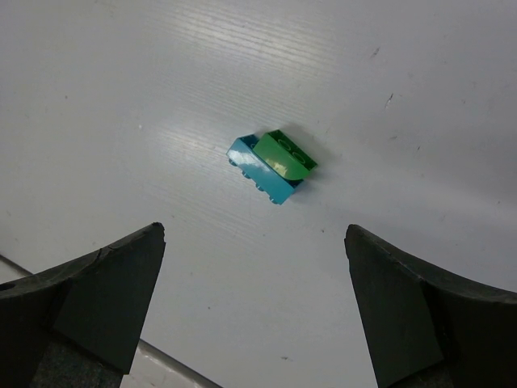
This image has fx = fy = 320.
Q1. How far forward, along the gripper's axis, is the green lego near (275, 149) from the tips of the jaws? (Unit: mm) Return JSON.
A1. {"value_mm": 105}

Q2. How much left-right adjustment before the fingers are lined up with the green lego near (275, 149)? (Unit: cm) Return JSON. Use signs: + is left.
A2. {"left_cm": -1.3}

